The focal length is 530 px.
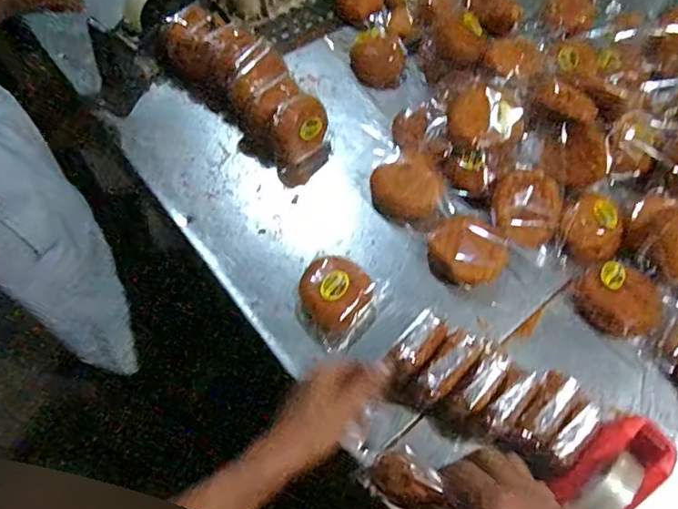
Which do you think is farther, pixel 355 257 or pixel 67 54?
pixel 67 54

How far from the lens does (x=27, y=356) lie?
0.923m

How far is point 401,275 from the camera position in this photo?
0.729 meters

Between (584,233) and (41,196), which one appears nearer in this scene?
(584,233)

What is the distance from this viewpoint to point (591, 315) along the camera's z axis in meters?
0.707

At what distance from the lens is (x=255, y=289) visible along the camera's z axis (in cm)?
73.3

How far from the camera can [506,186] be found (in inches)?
29.51

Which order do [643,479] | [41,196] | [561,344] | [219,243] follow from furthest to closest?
[41,196], [219,243], [561,344], [643,479]

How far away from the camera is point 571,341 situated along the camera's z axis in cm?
69.5

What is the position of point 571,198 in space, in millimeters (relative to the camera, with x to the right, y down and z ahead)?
(337, -82, 751)

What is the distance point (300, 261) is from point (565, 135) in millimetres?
423

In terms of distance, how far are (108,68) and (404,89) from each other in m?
0.489

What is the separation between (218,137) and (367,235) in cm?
28.4

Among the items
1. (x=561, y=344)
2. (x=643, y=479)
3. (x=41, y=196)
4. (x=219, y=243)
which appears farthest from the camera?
(x=41, y=196)

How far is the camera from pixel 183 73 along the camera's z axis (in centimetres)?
87.5

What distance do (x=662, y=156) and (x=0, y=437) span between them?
43.51 inches

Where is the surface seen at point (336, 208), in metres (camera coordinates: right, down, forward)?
(-0.003, -0.068, 0.784)

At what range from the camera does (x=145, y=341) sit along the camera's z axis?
1.066 metres

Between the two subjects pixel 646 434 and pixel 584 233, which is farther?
pixel 584 233

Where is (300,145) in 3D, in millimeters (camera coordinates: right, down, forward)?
(-55, -162, 780)

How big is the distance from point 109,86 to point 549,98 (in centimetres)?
70.6

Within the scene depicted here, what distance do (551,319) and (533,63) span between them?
40.1 cm

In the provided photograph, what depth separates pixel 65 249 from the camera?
0.923 m
